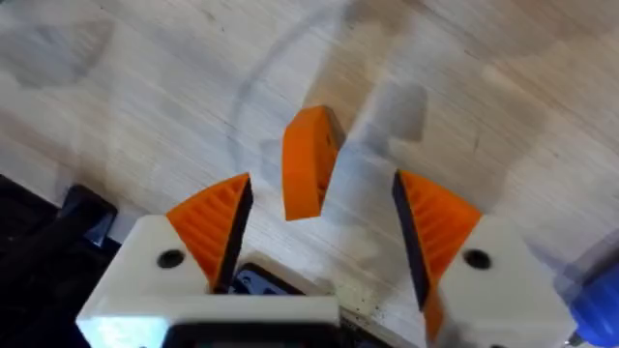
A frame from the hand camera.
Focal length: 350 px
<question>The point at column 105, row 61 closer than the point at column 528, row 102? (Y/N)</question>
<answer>N</answer>
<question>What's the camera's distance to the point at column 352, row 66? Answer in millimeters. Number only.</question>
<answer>240</answer>
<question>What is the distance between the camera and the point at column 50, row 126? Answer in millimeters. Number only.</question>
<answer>300</answer>
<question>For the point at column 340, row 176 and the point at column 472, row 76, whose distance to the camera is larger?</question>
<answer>point at column 340, row 176</answer>
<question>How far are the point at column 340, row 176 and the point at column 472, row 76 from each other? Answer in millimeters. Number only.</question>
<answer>114</answer>
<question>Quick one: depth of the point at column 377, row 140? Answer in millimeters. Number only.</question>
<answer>258</answer>
